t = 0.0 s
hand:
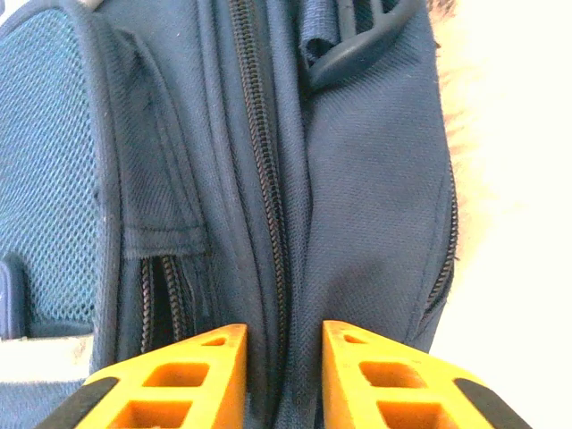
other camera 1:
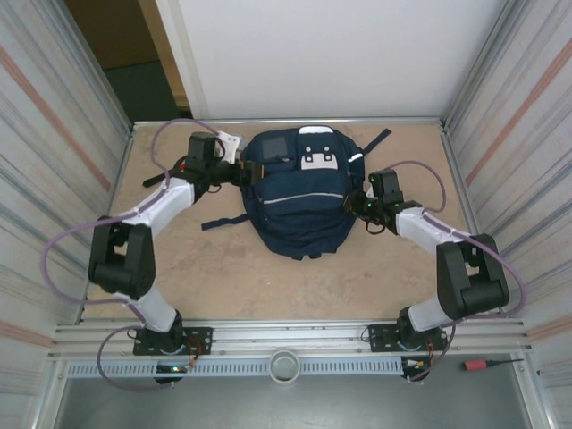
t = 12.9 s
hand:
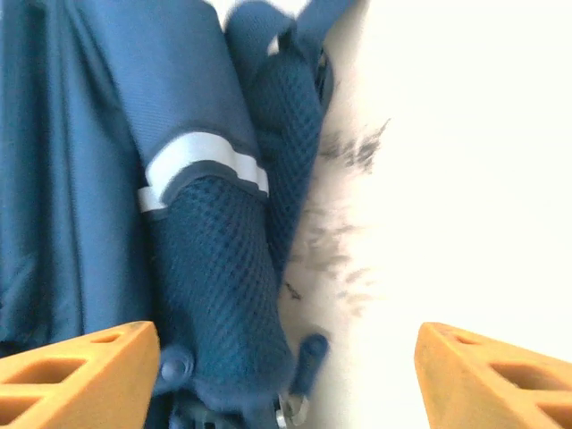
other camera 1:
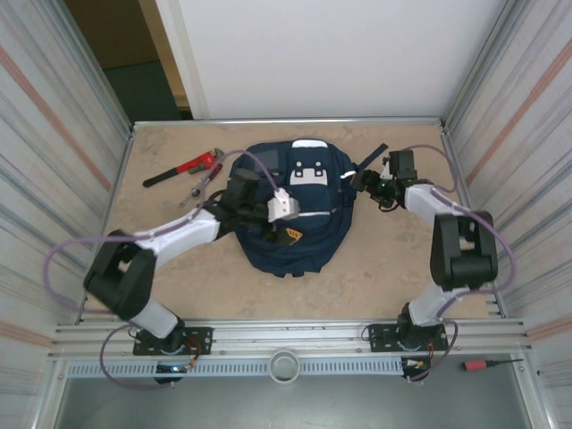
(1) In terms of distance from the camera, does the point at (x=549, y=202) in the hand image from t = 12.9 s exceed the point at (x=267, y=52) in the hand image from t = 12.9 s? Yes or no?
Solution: no
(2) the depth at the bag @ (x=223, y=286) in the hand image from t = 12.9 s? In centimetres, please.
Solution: 11.6 centimeters
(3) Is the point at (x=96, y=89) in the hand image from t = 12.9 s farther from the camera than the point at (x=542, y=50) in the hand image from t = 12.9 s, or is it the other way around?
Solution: the point at (x=96, y=89) in the hand image from t = 12.9 s
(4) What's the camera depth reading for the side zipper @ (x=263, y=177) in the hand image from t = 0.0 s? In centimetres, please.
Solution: 9.2 centimeters
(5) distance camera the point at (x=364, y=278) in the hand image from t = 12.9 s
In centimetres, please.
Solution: 15.6 centimeters
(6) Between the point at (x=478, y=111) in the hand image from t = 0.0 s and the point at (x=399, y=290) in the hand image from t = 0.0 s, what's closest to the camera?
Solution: the point at (x=399, y=290) in the hand image from t = 0.0 s
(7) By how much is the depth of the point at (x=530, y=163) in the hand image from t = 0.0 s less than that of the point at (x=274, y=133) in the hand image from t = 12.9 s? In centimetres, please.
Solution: 3.2 centimeters
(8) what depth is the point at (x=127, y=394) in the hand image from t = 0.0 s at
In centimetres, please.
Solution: 5.9 centimeters
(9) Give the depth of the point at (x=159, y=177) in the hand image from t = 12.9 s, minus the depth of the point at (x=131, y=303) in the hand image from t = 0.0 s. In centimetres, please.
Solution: 4.0 centimeters
